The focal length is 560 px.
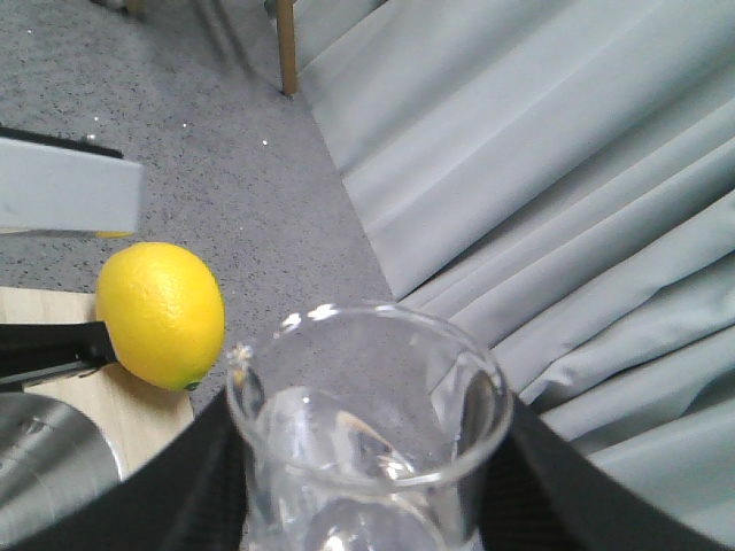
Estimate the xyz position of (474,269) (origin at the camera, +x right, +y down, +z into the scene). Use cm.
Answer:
(11.5, 0.7, 62.9)

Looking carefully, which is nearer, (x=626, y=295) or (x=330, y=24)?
(x=626, y=295)

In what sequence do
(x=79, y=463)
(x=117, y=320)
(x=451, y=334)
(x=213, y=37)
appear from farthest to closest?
(x=213, y=37) > (x=117, y=320) > (x=79, y=463) > (x=451, y=334)

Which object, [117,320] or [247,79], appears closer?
[117,320]

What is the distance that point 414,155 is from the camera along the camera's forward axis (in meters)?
0.699

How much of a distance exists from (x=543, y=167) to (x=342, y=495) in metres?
0.555

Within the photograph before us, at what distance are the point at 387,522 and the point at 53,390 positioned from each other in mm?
255

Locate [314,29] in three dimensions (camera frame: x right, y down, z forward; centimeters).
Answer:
(-8.2, -33.1, 80.0)

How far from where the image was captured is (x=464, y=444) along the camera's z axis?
102mm

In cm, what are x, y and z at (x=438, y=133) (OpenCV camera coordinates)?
(8.2, -16.0, 69.5)

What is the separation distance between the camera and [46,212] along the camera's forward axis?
5.66 inches

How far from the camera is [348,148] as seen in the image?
74.8cm

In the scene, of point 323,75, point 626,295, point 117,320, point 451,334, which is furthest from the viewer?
point 323,75

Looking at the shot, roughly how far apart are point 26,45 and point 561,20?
1.740ft

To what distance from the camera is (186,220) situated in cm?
46.1

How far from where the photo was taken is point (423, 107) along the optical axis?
2.333ft

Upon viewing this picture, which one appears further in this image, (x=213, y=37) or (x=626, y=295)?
(x=213, y=37)

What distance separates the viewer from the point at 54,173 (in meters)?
0.147

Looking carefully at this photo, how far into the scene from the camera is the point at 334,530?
8.8 centimetres

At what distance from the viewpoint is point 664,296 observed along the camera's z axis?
502 mm

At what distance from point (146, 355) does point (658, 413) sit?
432 millimetres

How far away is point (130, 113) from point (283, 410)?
437 mm

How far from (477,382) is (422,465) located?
31mm
